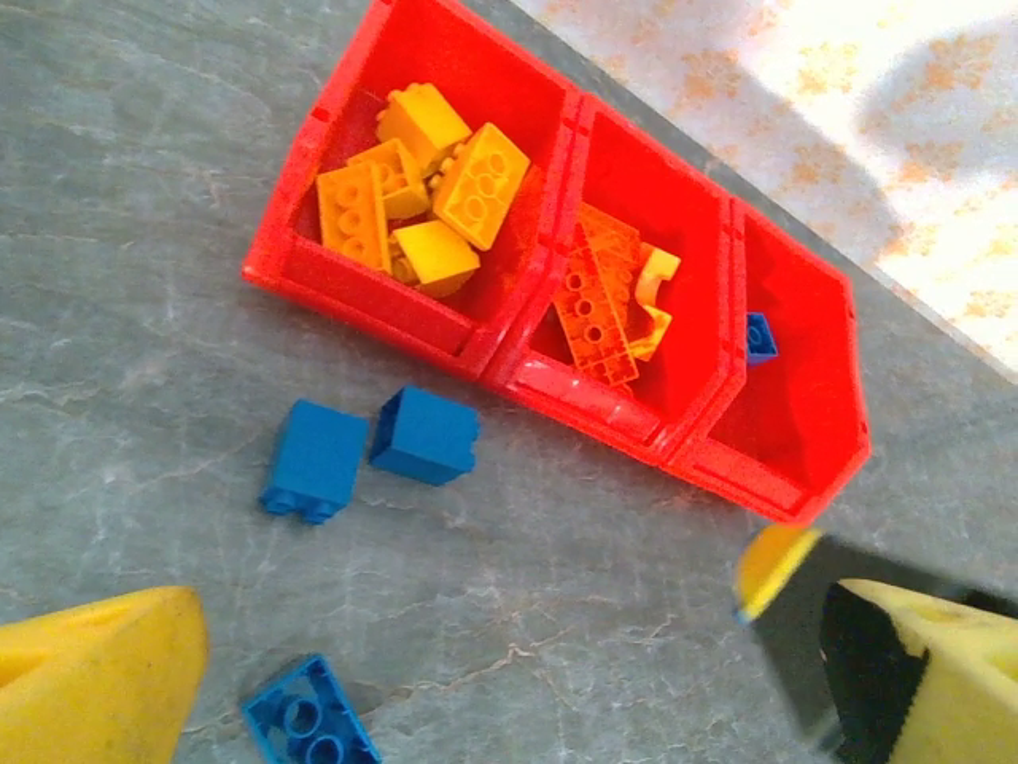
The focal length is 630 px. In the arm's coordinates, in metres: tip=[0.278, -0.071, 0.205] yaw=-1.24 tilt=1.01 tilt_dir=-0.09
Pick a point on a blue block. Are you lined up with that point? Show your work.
Blue block: at (425, 436)
Going straight down, the gripper lands at: (245, 650)
Offset right in the picture ~ 0.058 m
Offset up in the picture ~ 0.089 m
Picture right, in the arm's axes = (cos(yaw), sin(yaw)) = (cos(-1.24), sin(-1.24)) = (0.325, -0.946)
Picture up, in the arm's axes = (-sin(yaw), cos(yaw)) = (0.946, 0.325)
Move = offset right * picture right + offset up * picture up = 0.058 * (0.325, -0.946) + 0.089 * (0.946, 0.325) = (0.103, -0.026) m
Goal = tip + move = (0.278, -0.071) + (0.103, -0.026) = (0.381, -0.097) m
Distance to move = sqrt(0.103**2 + (-0.026)**2) = 0.106 m
Lined up (within 0.02 m)? 0.106 >= 0.02, so no
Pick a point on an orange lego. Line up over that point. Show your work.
Orange lego: at (479, 182)
Going straight down, the gripper lands at: (245, 650)
Offset right in the picture ~ 0.072 m
Offset up in the picture ~ 0.228 m
Picture right, in the arm's axes = (cos(yaw), sin(yaw)) = (cos(-1.24), sin(-1.24)) = (0.325, -0.946)
Picture up, in the arm's axes = (-sin(yaw), cos(yaw)) = (0.946, 0.325)
Move = offset right * picture right + offset up * picture up = 0.072 * (0.325, -0.946) + 0.228 * (0.946, 0.325) = (0.239, 0.006) m
Goal = tip + move = (0.278, -0.071) + (0.239, 0.006) = (0.517, -0.065) m
Distance to move = sqrt(0.239**2 + 0.006**2) = 0.239 m
Lined up before the move (within 0.02 m)? 0.239 >= 0.02, so no
